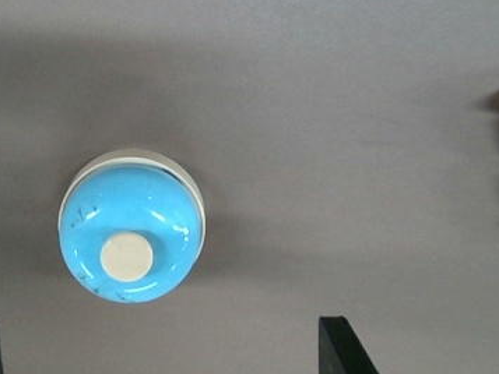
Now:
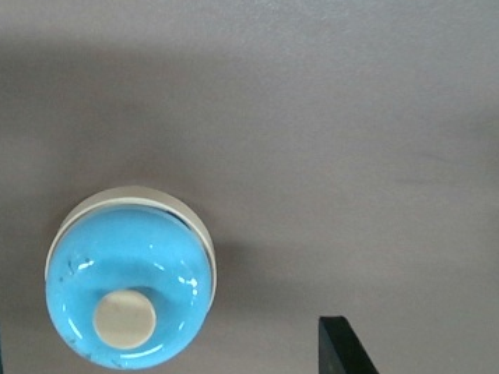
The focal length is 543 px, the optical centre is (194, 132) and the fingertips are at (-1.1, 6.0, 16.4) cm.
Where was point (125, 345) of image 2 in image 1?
[127, 278]
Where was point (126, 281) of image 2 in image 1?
[128, 226]
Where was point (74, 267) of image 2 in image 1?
[84, 214]
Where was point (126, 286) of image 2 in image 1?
[128, 230]
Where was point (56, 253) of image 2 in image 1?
[68, 203]
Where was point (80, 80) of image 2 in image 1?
[86, 57]
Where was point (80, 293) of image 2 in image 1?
[89, 237]
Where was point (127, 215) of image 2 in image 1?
[128, 171]
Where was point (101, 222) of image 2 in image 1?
[106, 177]
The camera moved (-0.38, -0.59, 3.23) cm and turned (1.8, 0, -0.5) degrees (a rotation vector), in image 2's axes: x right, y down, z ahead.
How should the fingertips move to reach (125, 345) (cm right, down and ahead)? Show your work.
In image 1: (127, 278)
Lens distortion: small
Without the rotation = (127, 278) rotated by (-1.8, 0, 0.5) degrees = (125, 296)
Disparity in y = 296 - 345 = -49 px
Pixels from centre = 296 - 132 = 164 px
Depth = (focal length * move down - pixels from centre * move ahead) / disparity = (543 * (-0.59) - 164 * 3.23) / (-49) = (-320.37 - 529.72) / (-49) = -850.09 / (-49) = 17.3 cm
Right of the camera = (x - centre x) * depth / focal length = (125 - 194) * 17.3 / 543 = -2.2 cm
Down from the camera = (y - centre y) * depth / focal length = (345 - 132) * 17.3 / 543 = 6.8 cm
From the fingertips = (right, down, depth) - fingertips = (-2.2, 6.8, 17.3) - (-1.1, 6.0, 16.4) = (-1.1, 0.8, 0.9) cm
Between the fingers? maybe
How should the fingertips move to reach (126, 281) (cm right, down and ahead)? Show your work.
In image 1: (128, 226)
Lens distortion: small
Without the rotation = (128, 226) rotated by (-1.8, 0, 0.5) degrees = (127, 243)
Disparity in y = 243 - 281 = -38 px
Pixels from centre = 243 - 132 = 111 px
Depth = (focal length * move down - pixels from centre * move ahead) / disparity = (543 * (-0.59) - 111 * 3.23) / (-38) = (-320.37 - 358.53) / (-38) = -678.9 / (-38) = 17.9 cm
Right of the camera = (x - centre x) * depth / focal length = (126 - 194) * 17.9 / 543 = -2.2 cm
Down from the camera = (y - centre y) * depth / focal length = (281 - 132) * 17.9 / 543 = 4.9 cm
From the fingertips = (right, down, depth) - fingertips = (-2.2, 4.9, 17.9) - (-1.1, 6.0, 16.4) = (-1.1, -1.1, 1.5) cm
Between the fingers? no
